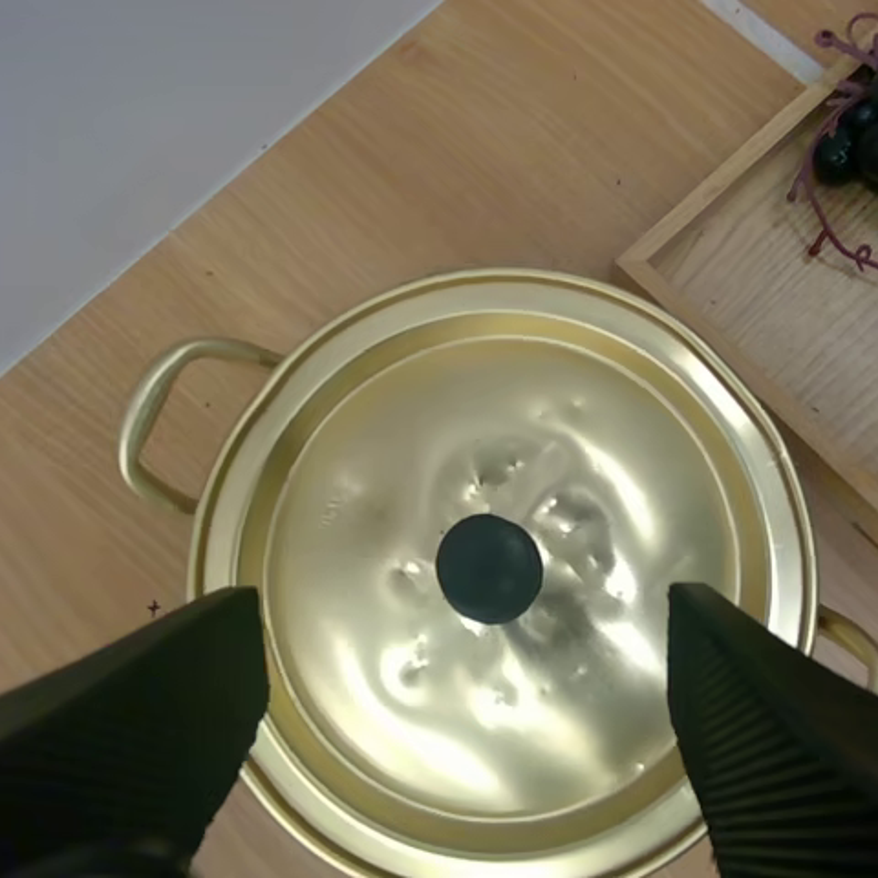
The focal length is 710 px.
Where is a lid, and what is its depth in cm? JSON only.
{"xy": [467, 489], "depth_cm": 19.7}
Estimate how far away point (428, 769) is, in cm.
18.6
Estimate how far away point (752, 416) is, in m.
0.199
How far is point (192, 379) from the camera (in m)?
0.285
